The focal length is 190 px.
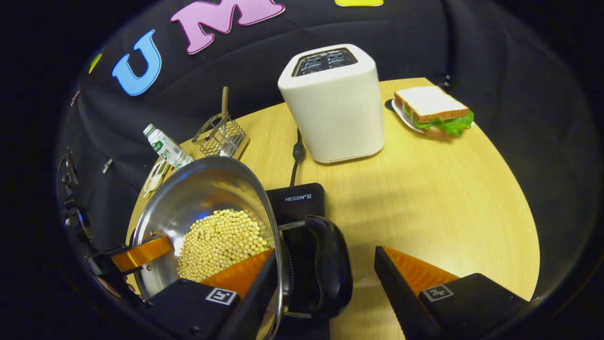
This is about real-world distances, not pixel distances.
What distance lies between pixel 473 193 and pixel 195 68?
2.991ft

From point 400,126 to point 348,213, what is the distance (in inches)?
8.50

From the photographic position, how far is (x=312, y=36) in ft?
1.501

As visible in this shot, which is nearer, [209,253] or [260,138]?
[209,253]

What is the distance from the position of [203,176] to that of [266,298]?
20.6cm

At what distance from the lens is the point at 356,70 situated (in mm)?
170

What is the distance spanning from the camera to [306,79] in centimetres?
19.0

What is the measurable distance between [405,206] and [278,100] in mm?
634

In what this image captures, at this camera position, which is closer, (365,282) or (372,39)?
(365,282)

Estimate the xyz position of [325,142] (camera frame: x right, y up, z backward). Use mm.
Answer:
(33, 46, -260)

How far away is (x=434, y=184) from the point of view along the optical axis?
208 mm

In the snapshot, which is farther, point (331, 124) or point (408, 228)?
point (331, 124)

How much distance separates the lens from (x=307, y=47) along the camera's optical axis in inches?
19.53

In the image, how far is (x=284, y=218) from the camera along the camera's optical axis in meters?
0.214

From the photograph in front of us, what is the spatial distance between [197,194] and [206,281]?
20.0cm

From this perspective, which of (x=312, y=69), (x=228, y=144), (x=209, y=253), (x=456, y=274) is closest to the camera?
(x=456, y=274)

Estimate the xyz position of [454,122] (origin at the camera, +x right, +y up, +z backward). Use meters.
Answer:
(0.245, 0.092, -0.213)

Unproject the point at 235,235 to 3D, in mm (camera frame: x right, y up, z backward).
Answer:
(-91, -97, -219)

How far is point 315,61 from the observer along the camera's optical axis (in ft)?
0.916

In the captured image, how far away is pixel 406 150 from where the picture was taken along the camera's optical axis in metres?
0.265

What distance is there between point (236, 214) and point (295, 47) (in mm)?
606

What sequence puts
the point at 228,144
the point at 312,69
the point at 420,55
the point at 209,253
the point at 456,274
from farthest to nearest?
the point at 420,55 > the point at 228,144 > the point at 312,69 > the point at 209,253 > the point at 456,274

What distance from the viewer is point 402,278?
3.07 inches
